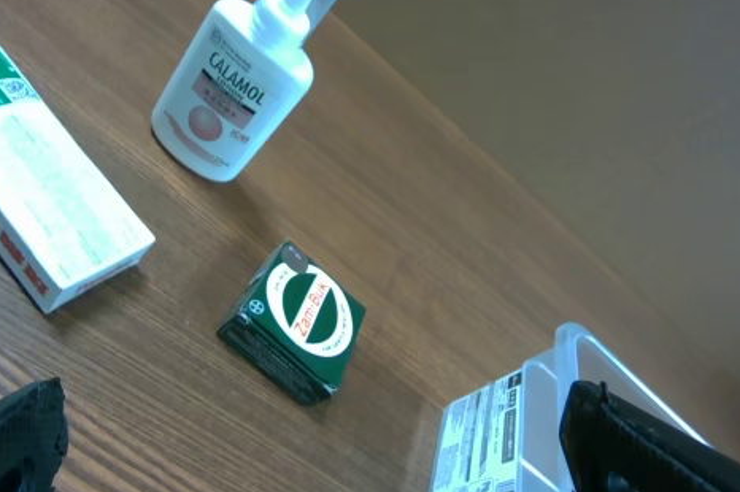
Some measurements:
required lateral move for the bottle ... left
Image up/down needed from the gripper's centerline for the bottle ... up
